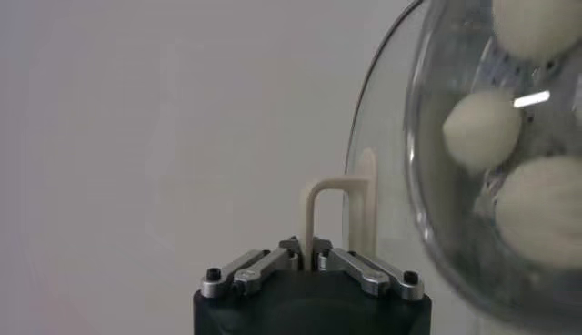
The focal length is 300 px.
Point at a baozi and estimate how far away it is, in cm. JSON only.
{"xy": [481, 127], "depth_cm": 24.4}
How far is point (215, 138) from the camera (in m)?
0.517
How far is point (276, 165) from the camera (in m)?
0.514
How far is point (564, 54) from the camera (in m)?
0.214
